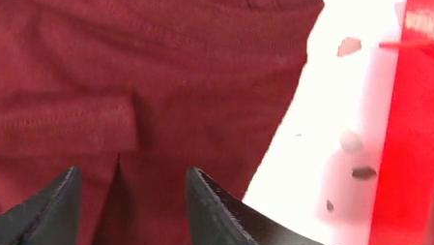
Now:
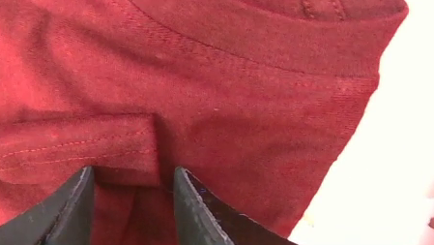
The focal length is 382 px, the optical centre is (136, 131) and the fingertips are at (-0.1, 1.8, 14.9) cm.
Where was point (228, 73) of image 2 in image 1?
[192, 54]
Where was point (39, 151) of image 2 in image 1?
[34, 125]
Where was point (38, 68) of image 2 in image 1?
[32, 55]
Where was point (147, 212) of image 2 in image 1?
[128, 177]
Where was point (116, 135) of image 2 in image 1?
[101, 109]
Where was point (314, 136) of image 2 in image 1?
[262, 103]
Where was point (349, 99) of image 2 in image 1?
[286, 71]
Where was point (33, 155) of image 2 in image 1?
[29, 129]
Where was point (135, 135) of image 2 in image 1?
[118, 109]
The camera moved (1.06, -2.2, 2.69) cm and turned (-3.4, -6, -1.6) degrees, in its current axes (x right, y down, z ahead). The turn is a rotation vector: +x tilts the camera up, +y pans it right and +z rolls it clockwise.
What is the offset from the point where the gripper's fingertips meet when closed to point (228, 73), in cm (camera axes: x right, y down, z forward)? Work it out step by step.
Match in image 1: (192, 54)
Lens distortion: small
With the camera's turn undone = (192, 54) rotated by (3.4, 6, 1.6) degrees = (237, 30)
Disparity in y = 30 - 73 = -43 px
Pixels from centre = 30 - 131 = -101 px
Depth = (focal length · move down - pixels from centre · move ahead) / disparity = (382 · (-2.2) - (-101) · 2.69) / (-43) = (-840.4 - (-271.69)) / (-43) = -568.71 / (-43) = 13.2 cm
Right of the camera = (x - centre x) · depth / focal length = (228 - 136) · 13.2 / 382 = 3.2 cm
Down from the camera = (y - centre y) · depth / focal length = (73 - 131) · 13.2 / 382 = -2.0 cm
From the fingertips = (right, down, depth) - fingertips = (3.2, -2.0, 13.2) - (-0.1, 1.8, 14.9) = (3.3, -3.8, -1.7) cm
Is that point where the fingertips would close? no
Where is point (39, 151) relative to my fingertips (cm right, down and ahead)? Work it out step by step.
Match in image 1: (34, 125)
Lens distortion: small
With the camera's turn undone = (34, 125) rotated by (3.4, 6, 1.6) degrees = (76, 100)
Disparity in y = 100 - 151 = -51 px
Pixels from centre = 100 - 131 = -31 px
Depth = (focal length · move down - pixels from centre · move ahead) / disparity = (382 · (-2.2) - (-31) · 2.69) / (-51) = (-840.4 - (-83.39)) / (-51) = -757.01 / (-51) = 14.8 cm
Right of the camera = (x - centre x) · depth / focal length = (39 - 136) · 14.8 / 382 = -3.8 cm
Down from the camera = (y - centre y) · depth / focal length = (151 - 131) · 14.8 / 382 = 0.8 cm
From the fingertips = (right, down, depth) - fingertips = (-3.8, 0.8, 14.8) - (-0.1, 1.8, 14.9) = (-3.7, -1.0, -0.1) cm
Is that point where the fingertips would close? maybe
